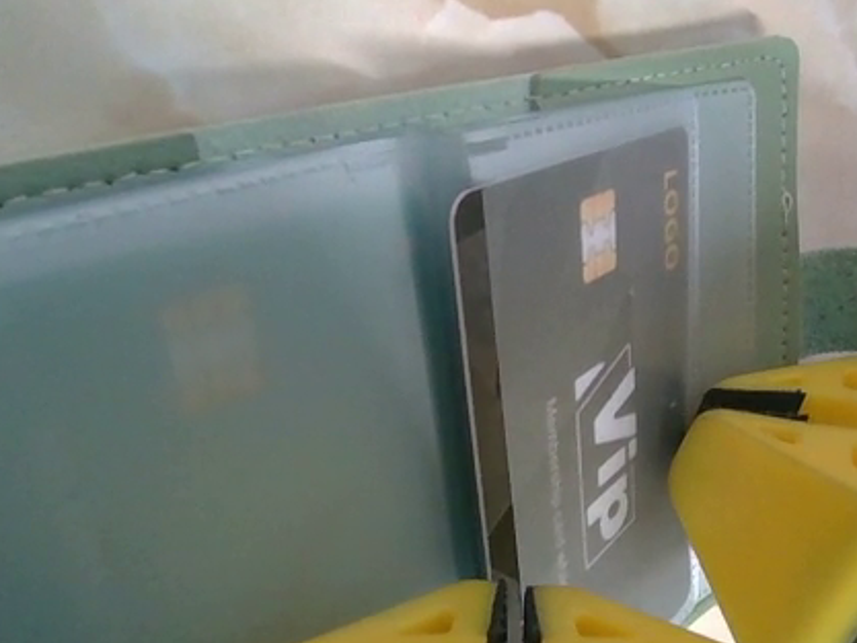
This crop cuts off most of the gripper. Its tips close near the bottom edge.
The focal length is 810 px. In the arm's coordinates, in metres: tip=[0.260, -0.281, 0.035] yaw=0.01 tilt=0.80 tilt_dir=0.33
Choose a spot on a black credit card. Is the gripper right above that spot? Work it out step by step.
Black credit card: at (586, 342)
Where the gripper would land: (458, 587)
Offset right in the image ≈ 0.021 m
Offset up in the image ≈ 0.029 m
Image right, in the arm's axes = (cos(yaw), sin(yaw)) = (cos(0.01), sin(0.01)) = (1.000, 0.010)
Image up, in the arm's axes = (-sin(yaw), cos(yaw)) = (-0.010, 1.000)
Move = offset right × image right + offset up × image up = 0.021 × (1.000, 0.010) + 0.029 × (-0.010, 1.000) = (0.021, 0.029) m
New position = tip + move = (0.260, -0.281) + (0.021, 0.029) = (0.281, -0.252) m
Length of the move = √(0.021² + 0.029²) = 0.036 m
Lined up (within 0.02 m)? 0.036 ≥ 0.02, so no
